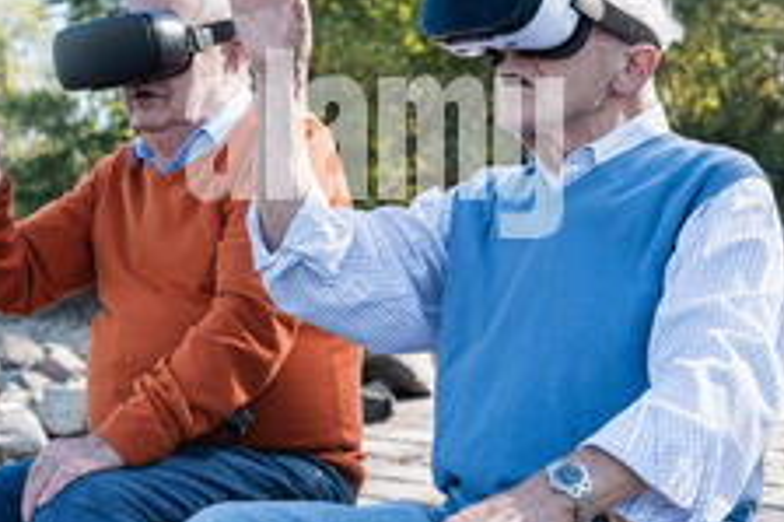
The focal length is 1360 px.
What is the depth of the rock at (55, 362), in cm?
848.8
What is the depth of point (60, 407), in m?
5.195
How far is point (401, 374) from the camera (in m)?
5.496
